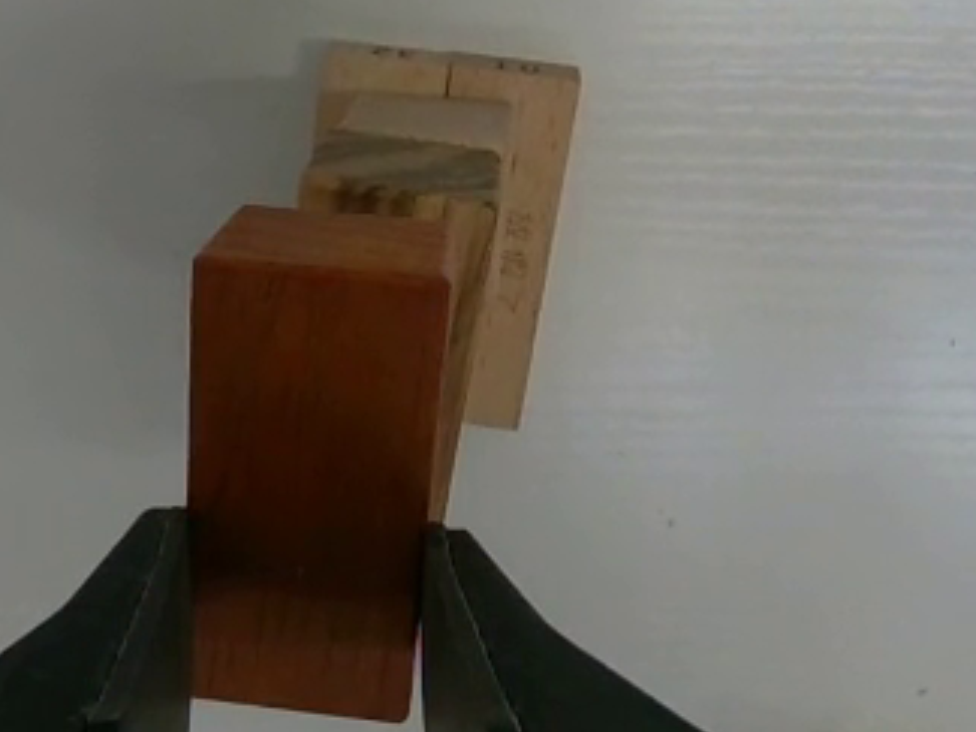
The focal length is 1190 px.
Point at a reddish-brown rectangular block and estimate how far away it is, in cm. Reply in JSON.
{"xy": [314, 305], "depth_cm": 12.9}
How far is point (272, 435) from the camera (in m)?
0.135
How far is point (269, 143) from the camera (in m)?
0.249
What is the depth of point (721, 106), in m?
0.231
